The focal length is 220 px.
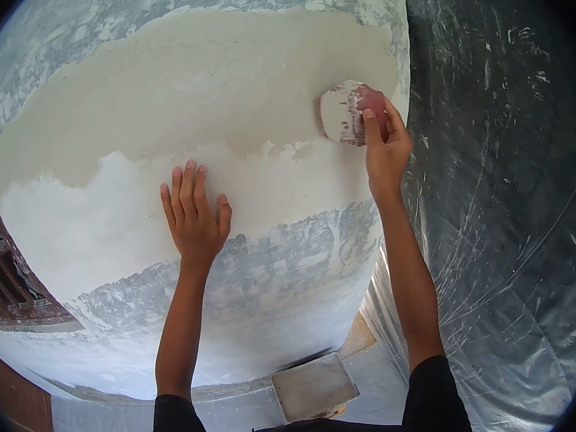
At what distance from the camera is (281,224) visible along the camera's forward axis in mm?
411

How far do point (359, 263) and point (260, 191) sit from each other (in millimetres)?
365

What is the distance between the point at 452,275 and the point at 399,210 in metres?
0.382

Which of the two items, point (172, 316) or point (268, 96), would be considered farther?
point (172, 316)

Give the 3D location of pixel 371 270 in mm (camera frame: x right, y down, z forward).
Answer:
(256, 164, 624)

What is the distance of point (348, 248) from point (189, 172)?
0.396 metres

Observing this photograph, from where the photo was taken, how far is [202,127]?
10.63 inches

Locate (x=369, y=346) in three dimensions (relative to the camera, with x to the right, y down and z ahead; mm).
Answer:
(607, 955, 1347)

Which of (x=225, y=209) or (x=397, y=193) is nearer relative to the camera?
(x=397, y=193)

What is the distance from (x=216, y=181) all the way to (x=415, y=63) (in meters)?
0.455

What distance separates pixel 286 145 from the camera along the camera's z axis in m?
0.332

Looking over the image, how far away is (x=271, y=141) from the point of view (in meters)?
0.318

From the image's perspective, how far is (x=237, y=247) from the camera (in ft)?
1.324

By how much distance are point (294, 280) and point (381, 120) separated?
15.57 inches

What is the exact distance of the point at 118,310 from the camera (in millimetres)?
374

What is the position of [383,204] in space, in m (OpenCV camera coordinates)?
(0.138, -0.017, 0.298)

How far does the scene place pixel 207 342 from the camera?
1.808 feet

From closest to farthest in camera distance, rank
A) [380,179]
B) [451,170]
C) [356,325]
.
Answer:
[380,179]
[451,170]
[356,325]

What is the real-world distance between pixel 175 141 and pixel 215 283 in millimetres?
296

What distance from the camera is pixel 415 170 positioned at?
486mm

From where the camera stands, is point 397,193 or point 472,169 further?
point 472,169

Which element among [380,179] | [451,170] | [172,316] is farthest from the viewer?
[451,170]

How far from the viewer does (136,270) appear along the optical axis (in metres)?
0.344
